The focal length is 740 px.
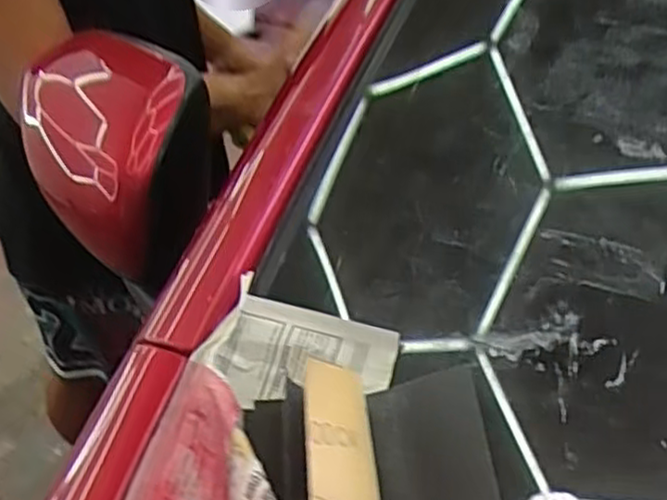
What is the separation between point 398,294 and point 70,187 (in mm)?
366

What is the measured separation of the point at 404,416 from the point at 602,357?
3.66 inches

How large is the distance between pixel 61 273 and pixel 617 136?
3.179ft

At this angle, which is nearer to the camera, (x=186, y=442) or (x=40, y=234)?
(x=186, y=442)

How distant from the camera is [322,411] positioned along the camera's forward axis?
11.51 inches

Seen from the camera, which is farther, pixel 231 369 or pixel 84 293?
pixel 84 293

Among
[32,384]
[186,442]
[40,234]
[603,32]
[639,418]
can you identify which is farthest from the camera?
[32,384]

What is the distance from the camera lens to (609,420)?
0.318 meters

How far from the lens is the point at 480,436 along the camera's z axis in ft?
1.076

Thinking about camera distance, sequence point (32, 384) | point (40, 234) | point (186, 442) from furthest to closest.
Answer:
1. point (32, 384)
2. point (40, 234)
3. point (186, 442)

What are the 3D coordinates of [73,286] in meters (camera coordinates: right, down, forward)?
(-0.407, 0.057, 1.160)

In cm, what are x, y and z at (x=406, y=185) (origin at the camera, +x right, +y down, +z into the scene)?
(4.0, -3.5, 40.0)

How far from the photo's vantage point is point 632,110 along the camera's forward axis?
0.389 metres

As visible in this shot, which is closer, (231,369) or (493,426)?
(493,426)

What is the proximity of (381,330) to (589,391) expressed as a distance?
0.098 metres

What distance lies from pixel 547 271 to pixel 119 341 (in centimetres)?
96.9

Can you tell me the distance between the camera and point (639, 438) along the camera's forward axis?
31.3 cm

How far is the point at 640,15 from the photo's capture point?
41.9 centimetres

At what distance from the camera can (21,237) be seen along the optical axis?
1158 mm

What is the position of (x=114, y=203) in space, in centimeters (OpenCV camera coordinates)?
(-17.4, -3.7, 58.7)

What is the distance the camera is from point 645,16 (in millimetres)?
419

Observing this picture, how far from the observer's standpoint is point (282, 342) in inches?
14.69
